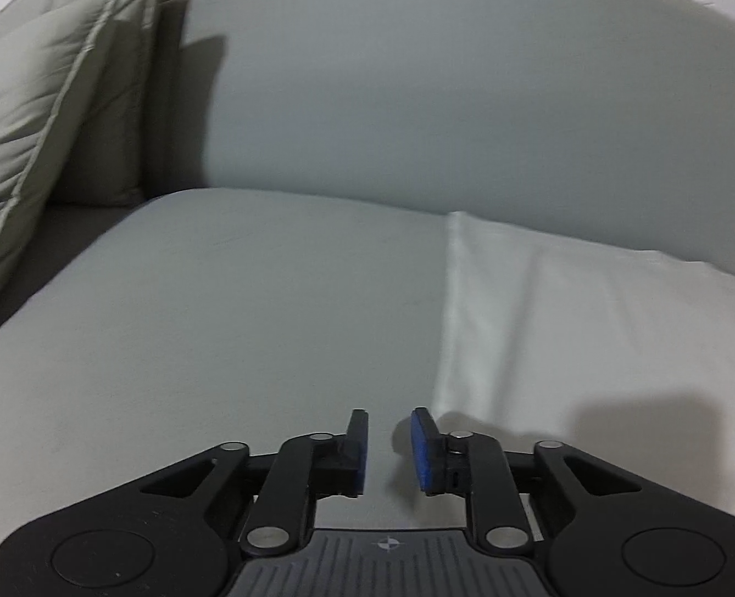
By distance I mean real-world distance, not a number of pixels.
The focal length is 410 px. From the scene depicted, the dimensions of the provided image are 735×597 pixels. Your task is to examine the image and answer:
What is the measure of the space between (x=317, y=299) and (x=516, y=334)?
0.130 m

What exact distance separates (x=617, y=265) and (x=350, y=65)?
11.54 inches

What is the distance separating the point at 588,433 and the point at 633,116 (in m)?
0.250

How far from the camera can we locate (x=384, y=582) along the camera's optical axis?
0.160ft

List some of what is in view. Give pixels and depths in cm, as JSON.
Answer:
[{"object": "grey sofa seat", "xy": [223, 319], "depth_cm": 27.0}, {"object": "white garment", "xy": [607, 330], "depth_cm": 22.7}, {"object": "backrest", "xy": [470, 99], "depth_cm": 31.2}]

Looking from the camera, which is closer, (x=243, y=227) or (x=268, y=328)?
(x=268, y=328)

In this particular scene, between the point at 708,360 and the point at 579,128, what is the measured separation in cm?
20.2

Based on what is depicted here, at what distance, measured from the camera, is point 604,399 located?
19.0 cm

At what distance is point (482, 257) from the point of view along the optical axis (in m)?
0.288

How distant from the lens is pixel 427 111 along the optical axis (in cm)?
33.2

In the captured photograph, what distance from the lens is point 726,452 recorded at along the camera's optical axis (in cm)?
14.9

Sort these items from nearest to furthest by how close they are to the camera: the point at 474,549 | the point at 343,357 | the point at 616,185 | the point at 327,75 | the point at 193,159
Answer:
the point at 474,549 → the point at 343,357 → the point at 616,185 → the point at 327,75 → the point at 193,159

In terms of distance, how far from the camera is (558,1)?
244 mm

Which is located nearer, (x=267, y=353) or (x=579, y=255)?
(x=267, y=353)

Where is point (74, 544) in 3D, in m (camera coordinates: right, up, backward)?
(-0.050, -0.040, -0.046)

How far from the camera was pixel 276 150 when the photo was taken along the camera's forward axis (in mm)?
413

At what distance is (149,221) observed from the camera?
407mm

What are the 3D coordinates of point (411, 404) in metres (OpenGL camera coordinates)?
(0.022, -0.054, -0.204)
